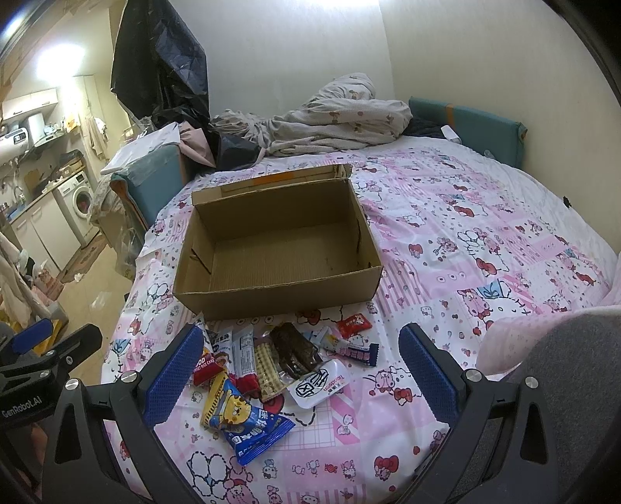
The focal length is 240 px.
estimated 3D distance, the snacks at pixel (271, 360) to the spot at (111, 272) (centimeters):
177.2
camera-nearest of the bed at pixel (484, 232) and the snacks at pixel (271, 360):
snacks
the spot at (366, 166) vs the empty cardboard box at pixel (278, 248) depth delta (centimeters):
30.9
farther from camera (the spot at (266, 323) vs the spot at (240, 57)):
spot at (240, 57)
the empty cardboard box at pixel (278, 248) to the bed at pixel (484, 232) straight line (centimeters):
44.2
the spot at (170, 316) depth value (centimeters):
37.1
